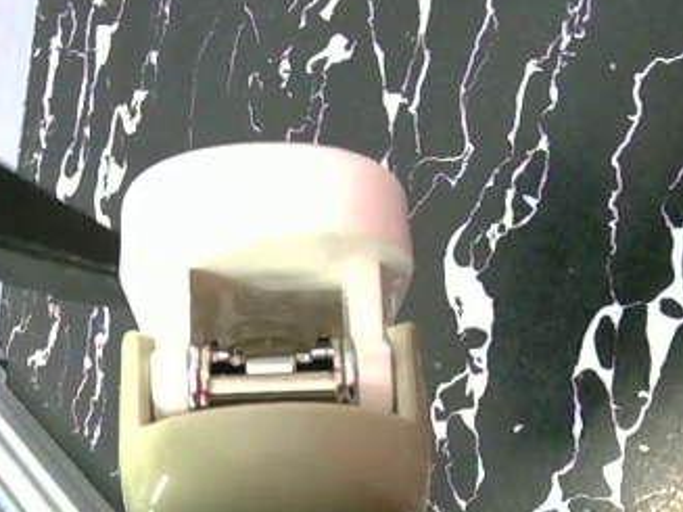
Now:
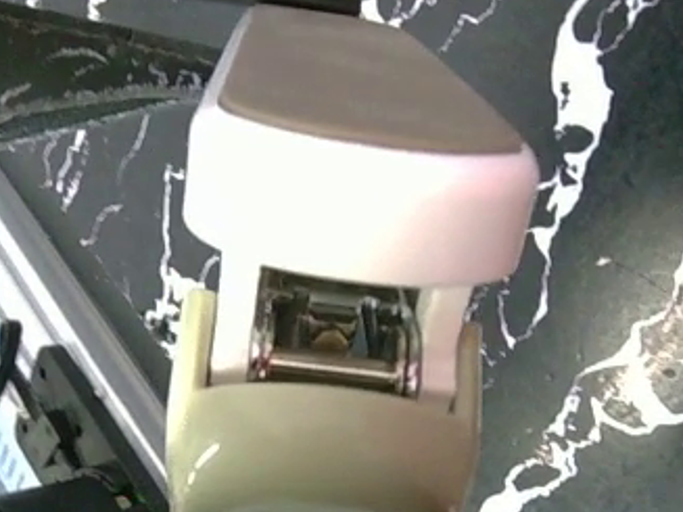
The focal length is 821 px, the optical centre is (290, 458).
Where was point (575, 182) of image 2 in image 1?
[482, 370]
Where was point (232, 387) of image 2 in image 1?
moved
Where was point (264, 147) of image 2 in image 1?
moved
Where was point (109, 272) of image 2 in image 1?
hidden
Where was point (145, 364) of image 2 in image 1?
out of view
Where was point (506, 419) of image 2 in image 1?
out of view
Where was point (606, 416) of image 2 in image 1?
out of view
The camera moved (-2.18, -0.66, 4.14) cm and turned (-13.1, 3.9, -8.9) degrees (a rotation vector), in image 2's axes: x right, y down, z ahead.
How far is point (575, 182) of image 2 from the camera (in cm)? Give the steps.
Same point in image 1: (482, 370)
Lens distortion: small
Without the rotation = (482, 370) rotated by (13.1, -3.9, 8.9) degrees = (458, 204)
Disparity in x = 458 - 575 = -117 px
Pixels from centre = 458 - 290 = 168 px
Depth = (focal length * move right - pixels from centre * move ahead) / disparity = (821 * (-2.18) - 168 * 4.14) / (-117) = (-1789.78 - 695.52) / (-117) = -2485.3 / (-117) = 21.2 cm
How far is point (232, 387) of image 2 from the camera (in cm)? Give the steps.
Same point in image 1: it moved, so can't triangulate
Depth ≈ 8.0 cm
